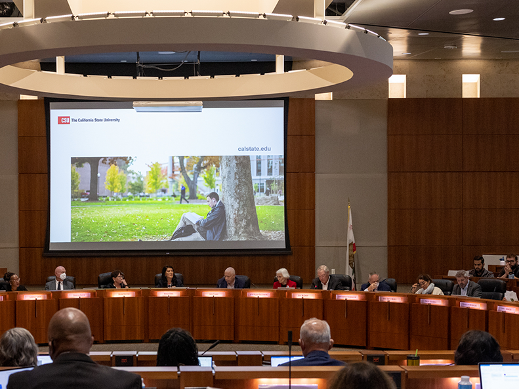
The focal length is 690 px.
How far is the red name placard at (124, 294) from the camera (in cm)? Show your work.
Edges: (106, 295), (137, 294)
Real span ≈ 44.1 cm
Apparent span = √((137 − 106)² + (295 − 294)²) = 31 px
Depth = focal length × real span / apparent span = 690 × 44.1 / 31 = 981.6 cm
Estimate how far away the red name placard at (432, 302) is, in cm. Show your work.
Edges: (419, 300), (448, 302)
Real span ≈ 37.2 cm
Apparent span = √((448 − 419)² + (302 − 300)²) = 29 px
Depth = focal length × real span / apparent span = 690 × 37.2 / 29 = 885.1 cm
